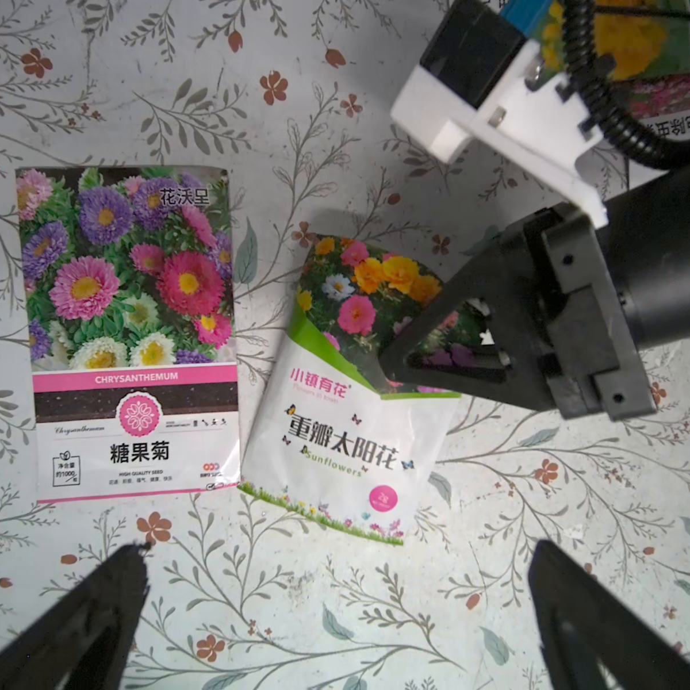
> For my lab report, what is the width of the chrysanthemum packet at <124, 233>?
11.4 cm
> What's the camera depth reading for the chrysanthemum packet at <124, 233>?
21.8 cm
